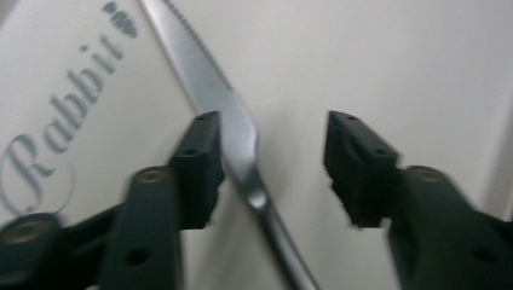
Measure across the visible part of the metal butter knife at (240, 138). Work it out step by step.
Actual size ≈ 1.9 cm
Opposite edges: (223, 148), (256, 130)
Apparent size = √((256 - 223)² + (148 - 130)²) = 38 px
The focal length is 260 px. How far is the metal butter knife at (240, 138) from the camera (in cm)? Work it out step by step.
Depth = focal length · actual size / apparent size = 260 · 1.9 / 38 = 13.0 cm
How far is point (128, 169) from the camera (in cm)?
11.9
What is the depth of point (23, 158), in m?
0.112
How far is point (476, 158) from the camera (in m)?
0.153
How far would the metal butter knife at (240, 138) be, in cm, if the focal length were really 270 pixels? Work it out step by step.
Depth = focal length · actual size / apparent size = 270 · 1.9 / 38 = 13.5 cm
